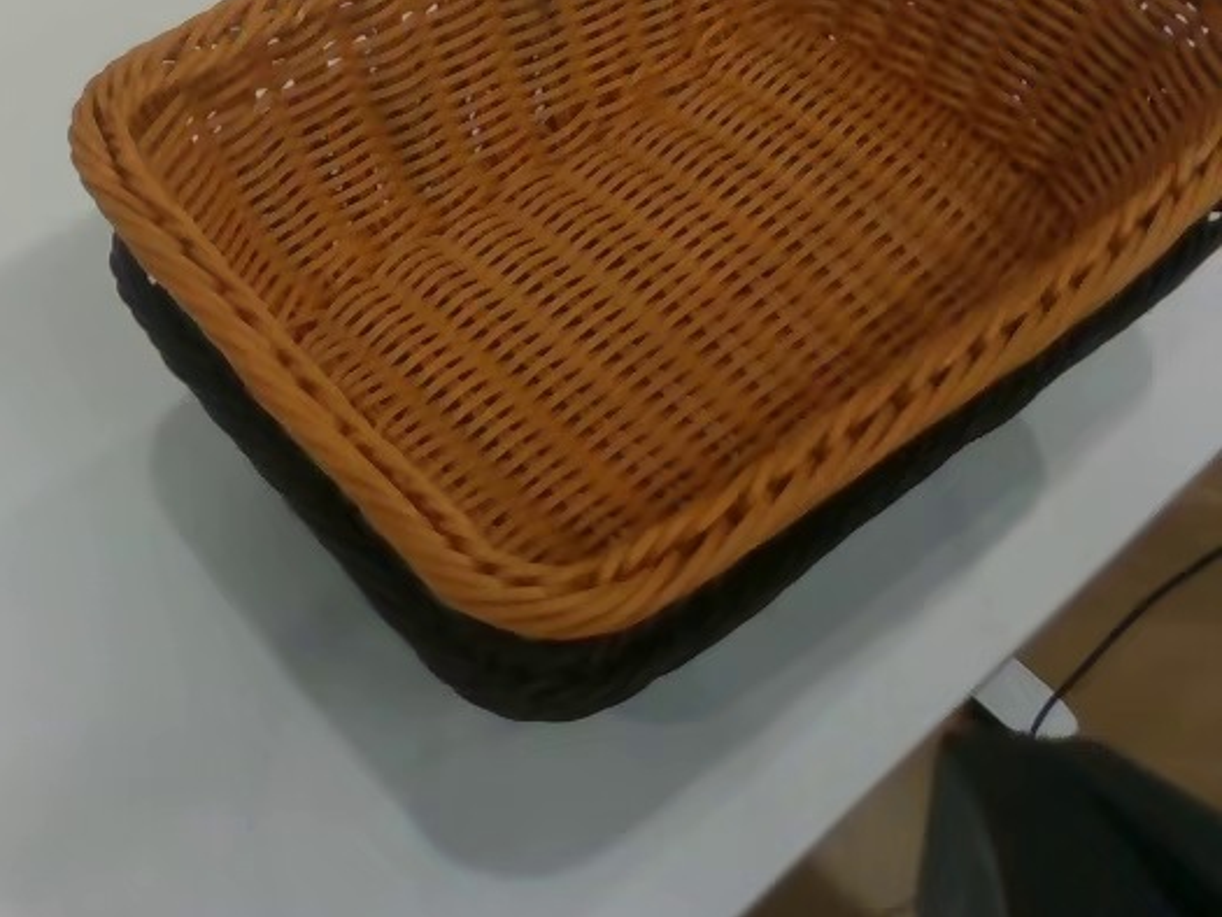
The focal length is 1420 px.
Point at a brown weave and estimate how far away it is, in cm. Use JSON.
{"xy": [599, 247], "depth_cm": 48.7}
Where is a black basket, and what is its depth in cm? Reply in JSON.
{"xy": [520, 678], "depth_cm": 34.4}
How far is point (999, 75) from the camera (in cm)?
49.0
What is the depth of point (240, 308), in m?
0.34
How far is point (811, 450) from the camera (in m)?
0.33
